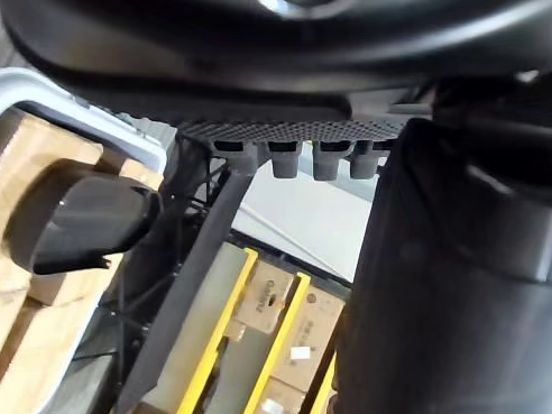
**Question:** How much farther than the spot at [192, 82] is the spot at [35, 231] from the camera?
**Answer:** 13.8 inches

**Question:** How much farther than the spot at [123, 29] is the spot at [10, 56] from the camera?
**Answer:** 33.5 inches

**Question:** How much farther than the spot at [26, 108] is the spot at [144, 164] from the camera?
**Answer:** 8.5 inches

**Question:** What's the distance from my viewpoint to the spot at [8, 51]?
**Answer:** 34.9 inches

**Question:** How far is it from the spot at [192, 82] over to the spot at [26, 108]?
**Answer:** 17.0 inches

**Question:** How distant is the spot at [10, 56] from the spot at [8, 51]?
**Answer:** 0.5 inches

